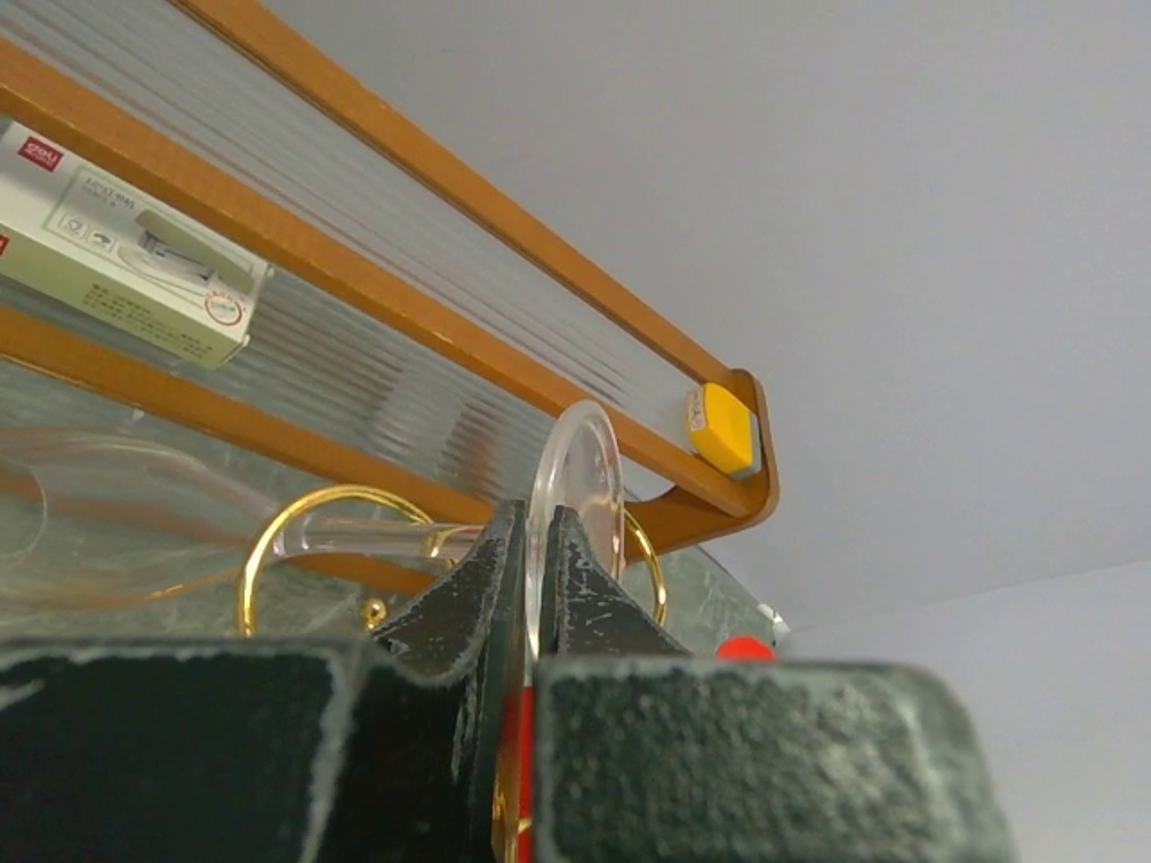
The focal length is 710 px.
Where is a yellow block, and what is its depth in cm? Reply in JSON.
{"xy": [729, 428], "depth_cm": 40.3}
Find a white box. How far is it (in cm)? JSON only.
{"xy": [126, 252], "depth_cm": 29.8}
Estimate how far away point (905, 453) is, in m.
0.74
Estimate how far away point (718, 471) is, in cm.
41.0
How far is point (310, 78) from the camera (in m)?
0.27
